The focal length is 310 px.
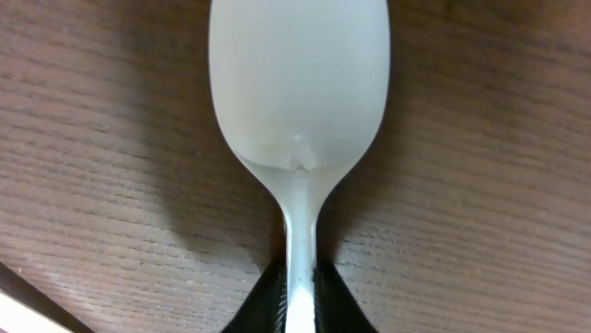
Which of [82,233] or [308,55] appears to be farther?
[82,233]

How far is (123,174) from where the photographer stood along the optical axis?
8.0cm

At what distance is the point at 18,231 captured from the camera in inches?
3.43

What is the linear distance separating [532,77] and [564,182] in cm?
3.4

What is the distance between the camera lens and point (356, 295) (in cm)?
10.2

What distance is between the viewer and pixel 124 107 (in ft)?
0.236

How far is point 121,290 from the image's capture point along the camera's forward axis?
9.9 cm

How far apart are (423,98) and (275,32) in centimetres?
3.7

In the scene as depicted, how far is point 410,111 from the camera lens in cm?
7.4

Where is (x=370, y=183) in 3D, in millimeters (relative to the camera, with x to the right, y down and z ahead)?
(20, 4, 82)

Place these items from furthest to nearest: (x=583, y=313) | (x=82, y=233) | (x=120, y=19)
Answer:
1. (x=583, y=313)
2. (x=82, y=233)
3. (x=120, y=19)

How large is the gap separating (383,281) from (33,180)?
0.103m

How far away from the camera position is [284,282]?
0.283 feet

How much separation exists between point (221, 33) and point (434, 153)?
5.8 cm

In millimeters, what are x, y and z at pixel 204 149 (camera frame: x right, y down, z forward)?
(-23, -4, 77)

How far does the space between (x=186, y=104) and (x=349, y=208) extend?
0.049 m

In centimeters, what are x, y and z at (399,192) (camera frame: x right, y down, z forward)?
(2.8, 0.7, 8.4)

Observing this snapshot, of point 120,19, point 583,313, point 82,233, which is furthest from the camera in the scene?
point 583,313

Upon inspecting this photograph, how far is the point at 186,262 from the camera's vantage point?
0.306ft

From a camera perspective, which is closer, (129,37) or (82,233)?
(129,37)

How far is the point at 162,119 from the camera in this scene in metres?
0.073

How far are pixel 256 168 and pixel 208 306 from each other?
56 mm
